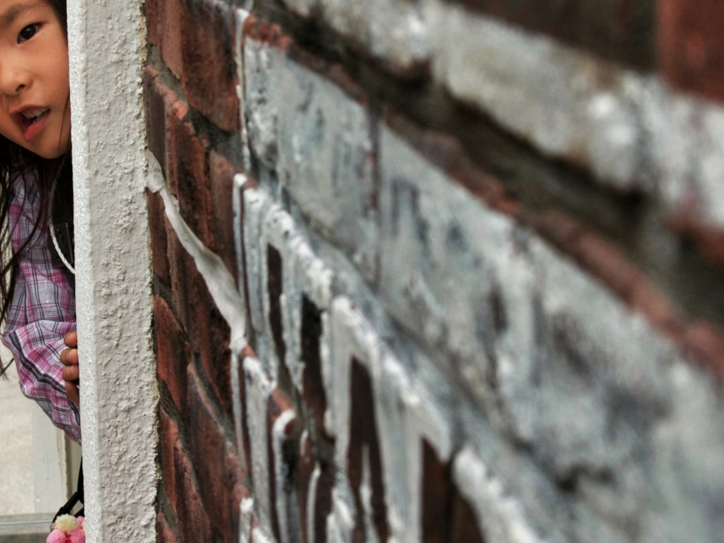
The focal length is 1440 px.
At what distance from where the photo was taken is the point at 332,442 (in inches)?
38.7

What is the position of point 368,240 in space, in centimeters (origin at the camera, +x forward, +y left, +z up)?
(85, 0, 2)

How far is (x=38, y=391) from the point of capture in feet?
9.32

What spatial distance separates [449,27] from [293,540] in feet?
1.82

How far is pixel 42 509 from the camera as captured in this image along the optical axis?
12.7ft

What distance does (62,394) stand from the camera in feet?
9.08

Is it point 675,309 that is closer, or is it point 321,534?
point 675,309

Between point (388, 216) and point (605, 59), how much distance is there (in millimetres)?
292

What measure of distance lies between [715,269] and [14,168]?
8.79 feet

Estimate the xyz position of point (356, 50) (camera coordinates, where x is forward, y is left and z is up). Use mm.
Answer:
(835, 3, 129)

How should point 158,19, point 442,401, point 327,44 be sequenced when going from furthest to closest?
point 158,19
point 327,44
point 442,401

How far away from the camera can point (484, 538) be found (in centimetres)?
69

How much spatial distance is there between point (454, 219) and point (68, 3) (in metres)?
1.23

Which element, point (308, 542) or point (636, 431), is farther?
point (308, 542)

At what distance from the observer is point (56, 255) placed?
2.93 m

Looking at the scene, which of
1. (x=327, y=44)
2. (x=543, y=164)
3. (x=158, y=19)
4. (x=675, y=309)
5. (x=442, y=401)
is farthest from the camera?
(x=158, y=19)

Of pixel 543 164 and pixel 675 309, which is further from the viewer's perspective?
pixel 543 164

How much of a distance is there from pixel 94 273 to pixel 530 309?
122 centimetres

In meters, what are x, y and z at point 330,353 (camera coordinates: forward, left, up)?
(0.96, 0.02, -0.05)

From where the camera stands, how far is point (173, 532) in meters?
1.77

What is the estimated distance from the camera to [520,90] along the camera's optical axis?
23.6 inches

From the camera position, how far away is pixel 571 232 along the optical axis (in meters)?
0.57

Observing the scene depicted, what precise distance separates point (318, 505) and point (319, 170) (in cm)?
25
